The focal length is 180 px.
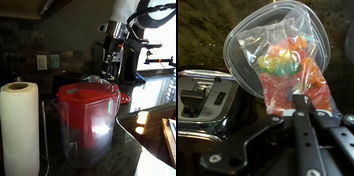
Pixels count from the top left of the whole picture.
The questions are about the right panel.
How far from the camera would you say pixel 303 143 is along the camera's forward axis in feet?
0.294

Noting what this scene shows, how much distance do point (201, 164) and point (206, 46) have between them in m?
0.341

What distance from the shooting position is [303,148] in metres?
0.085

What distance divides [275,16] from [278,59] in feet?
0.422

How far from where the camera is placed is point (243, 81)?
0.327 meters

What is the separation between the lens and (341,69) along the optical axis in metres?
0.408

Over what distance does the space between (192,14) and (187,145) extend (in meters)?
0.243

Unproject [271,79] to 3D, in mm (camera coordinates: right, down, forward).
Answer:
(5, -8, 172)

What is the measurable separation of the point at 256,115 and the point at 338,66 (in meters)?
0.240

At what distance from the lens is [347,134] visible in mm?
97

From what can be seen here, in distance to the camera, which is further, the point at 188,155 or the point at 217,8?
the point at 217,8

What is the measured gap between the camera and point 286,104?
0.538 feet

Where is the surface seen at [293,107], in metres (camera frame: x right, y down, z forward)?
(0.023, 0.016, 0.149)

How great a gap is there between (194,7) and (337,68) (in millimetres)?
323

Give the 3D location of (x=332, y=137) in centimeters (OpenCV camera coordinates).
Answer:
(3.6, 2.6, 9.6)

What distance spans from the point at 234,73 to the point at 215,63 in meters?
0.110

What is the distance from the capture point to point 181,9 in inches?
13.54

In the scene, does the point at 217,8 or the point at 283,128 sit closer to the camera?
the point at 283,128

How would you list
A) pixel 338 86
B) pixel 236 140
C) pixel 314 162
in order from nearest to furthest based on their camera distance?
pixel 314 162 < pixel 236 140 < pixel 338 86

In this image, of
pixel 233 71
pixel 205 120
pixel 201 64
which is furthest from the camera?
pixel 201 64

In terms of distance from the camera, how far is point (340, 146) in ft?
0.289

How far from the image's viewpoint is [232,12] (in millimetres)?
345

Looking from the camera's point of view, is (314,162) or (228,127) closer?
(314,162)
